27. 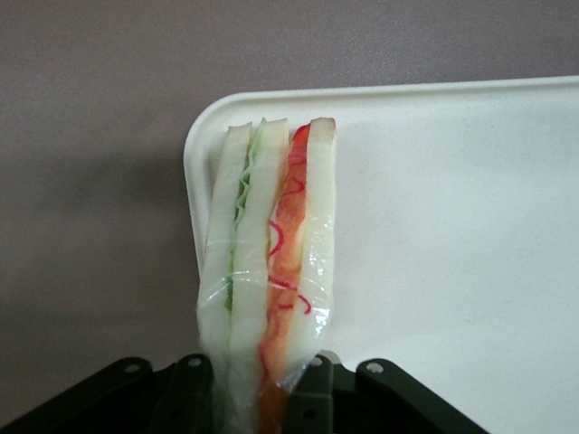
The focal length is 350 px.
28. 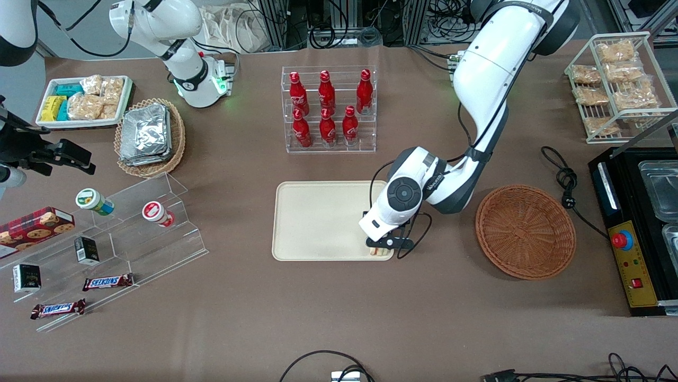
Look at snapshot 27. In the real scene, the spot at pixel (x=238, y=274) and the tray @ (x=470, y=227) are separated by 15 centimeters, point to point.
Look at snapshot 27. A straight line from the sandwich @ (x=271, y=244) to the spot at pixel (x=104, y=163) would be 12 centimeters long.
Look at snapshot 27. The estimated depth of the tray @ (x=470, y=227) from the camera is 20 centimeters.
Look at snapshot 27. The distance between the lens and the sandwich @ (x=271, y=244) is 12 centimeters.
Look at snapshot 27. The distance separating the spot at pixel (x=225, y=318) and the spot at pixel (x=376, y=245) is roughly 11 centimeters.
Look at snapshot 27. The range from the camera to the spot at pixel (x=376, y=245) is 20 centimeters.
